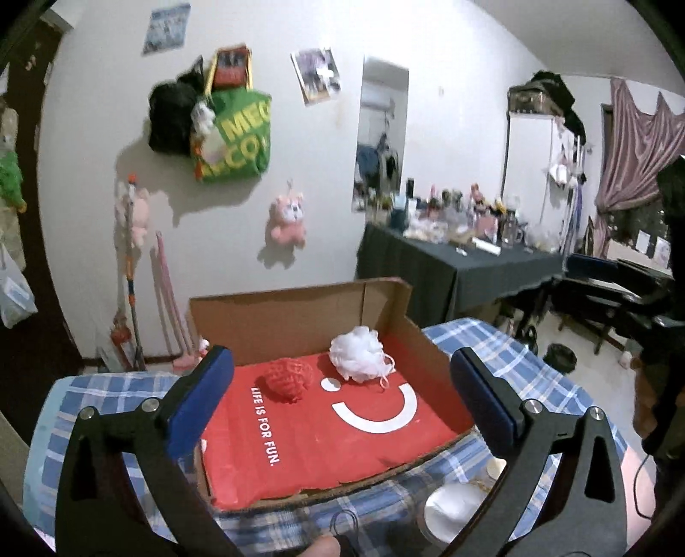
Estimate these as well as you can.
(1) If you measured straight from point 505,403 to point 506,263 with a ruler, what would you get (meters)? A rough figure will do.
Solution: That's roughly 1.15 metres.
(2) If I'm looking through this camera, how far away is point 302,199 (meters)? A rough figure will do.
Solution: 1.22 metres.
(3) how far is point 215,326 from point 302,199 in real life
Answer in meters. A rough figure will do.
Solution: Close to 0.95 metres.
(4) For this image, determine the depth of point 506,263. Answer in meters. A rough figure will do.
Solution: That's 0.99 metres.
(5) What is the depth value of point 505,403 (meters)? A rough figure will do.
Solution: I'd estimate 0.07 metres.
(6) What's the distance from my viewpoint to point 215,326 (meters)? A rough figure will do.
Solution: It's roughly 0.37 metres from the lens.
